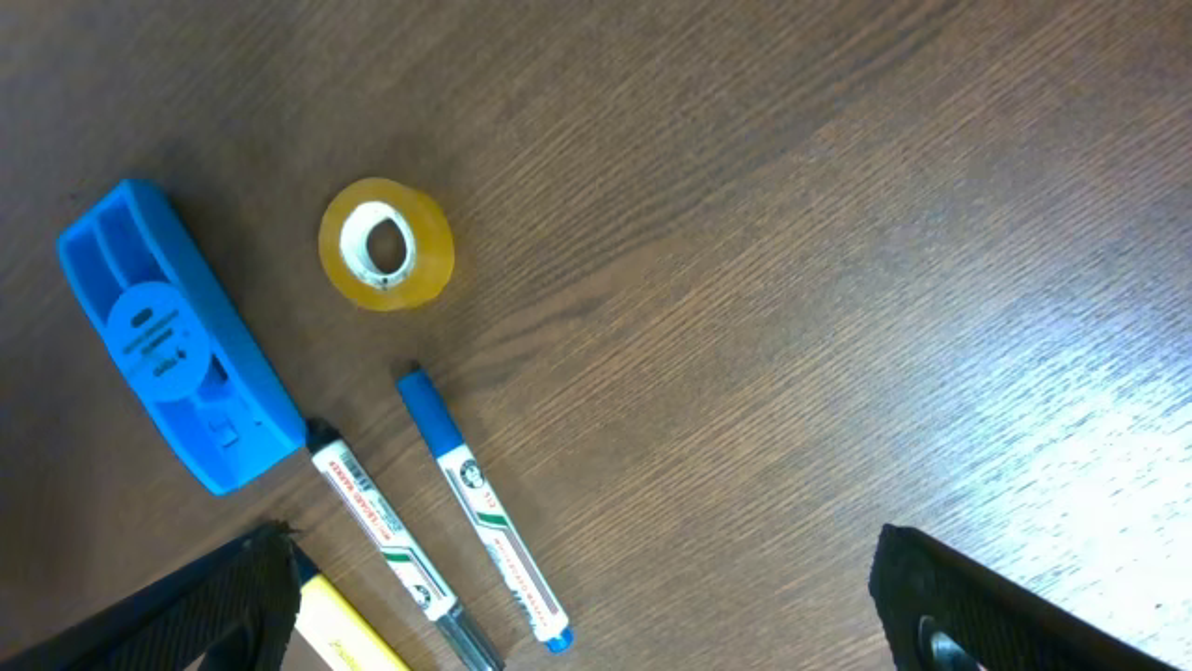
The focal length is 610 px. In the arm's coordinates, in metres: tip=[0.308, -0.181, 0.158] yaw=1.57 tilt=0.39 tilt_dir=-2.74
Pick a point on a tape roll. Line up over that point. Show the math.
Tape roll: at (375, 204)
Going straight down, the gripper lands at: (655, 387)
Offset right in the picture ≈ -0.118 m
Offset up in the picture ≈ 0.078 m
Picture right, in the arm's axes = (cos(yaw), sin(yaw)) = (cos(1.57), sin(1.57)) = (0.001, 1.000)
Picture up, in the arm's axes = (-sin(yaw), cos(yaw)) = (-1.000, 0.001)
Move = offset right × picture right + offset up × picture up = -0.118 × (0.001, 1.000) + 0.078 × (-1.000, 0.001) = (-0.078, -0.118) m
Goal = tip + move = (0.308, -0.181) + (-0.078, -0.118) = (0.230, -0.299) m
Distance to move = √((-0.078)² + (-0.118)²) = 0.141 m
Lined up before the move (within 0.02 m)? 0.141 ≥ 0.02, so no
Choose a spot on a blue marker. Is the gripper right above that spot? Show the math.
Blue marker: at (490, 520)
Going straight down, the gripper lands at: (655, 387)
Offset right in the picture ≈ -0.070 m
Offset up in the picture ≈ -0.058 m
Picture right, in the arm's axes = (cos(yaw), sin(yaw)) = (cos(1.57), sin(1.57)) = (0.001, 1.000)
Picture up, in the arm's axes = (-sin(yaw), cos(yaw)) = (-1.000, 0.001)
Move = offset right × picture right + offset up × picture up = -0.070 × (0.001, 1.000) + (-0.058) × (-1.000, 0.001) = (0.058, -0.070) m
Goal = tip + move = (0.308, -0.181) + (0.058, -0.070) = (0.366, -0.251) m
Distance to move = √(0.058² + (-0.070)²) = 0.091 m
Lined up (within 0.02 m)? 0.091 ≥ 0.02, so no
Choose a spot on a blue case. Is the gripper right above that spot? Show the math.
Blue case: at (189, 356)
Going straight down, the gripper lands at: (655, 387)
Offset right in the picture ≈ -0.206 m
Offset up in the picture ≈ 0.012 m
Picture right, in the arm's axes = (cos(yaw), sin(yaw)) = (cos(1.57), sin(1.57)) = (0.001, 1.000)
Picture up, in the arm's axes = (-sin(yaw), cos(yaw)) = (-1.000, 0.001)
Move = offset right × picture right + offset up × picture up = -0.206 × (0.001, 1.000) + 0.012 × (-1.000, 0.001) = (-0.012, -0.206) m
Goal = tip + move = (0.308, -0.181) + (-0.012, -0.206) = (0.296, -0.387) m
Distance to move = √((-0.012)² + (-0.206)²) = 0.206 m
Lined up (within 0.02 m)? 0.206 ≥ 0.02, so no
